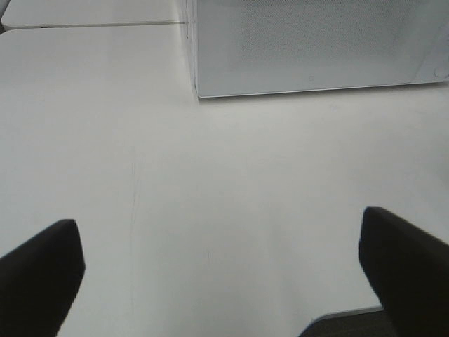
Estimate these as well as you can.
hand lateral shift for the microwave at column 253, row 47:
right 4.6 cm
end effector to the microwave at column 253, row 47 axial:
37.6 cm
